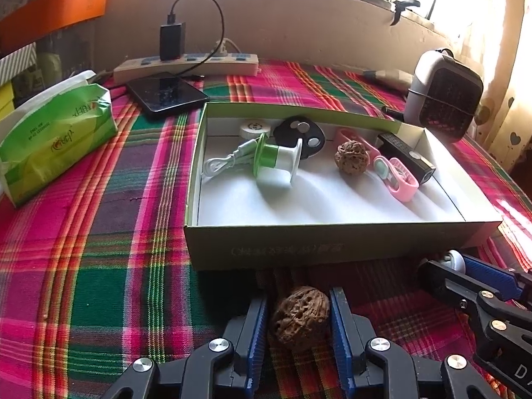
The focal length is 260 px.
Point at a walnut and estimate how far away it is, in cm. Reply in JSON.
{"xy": [298, 317], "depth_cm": 10.4}
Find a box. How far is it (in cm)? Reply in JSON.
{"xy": [332, 245], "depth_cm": 13.4}
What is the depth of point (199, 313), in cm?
11.9
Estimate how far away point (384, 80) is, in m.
0.47
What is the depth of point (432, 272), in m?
0.13
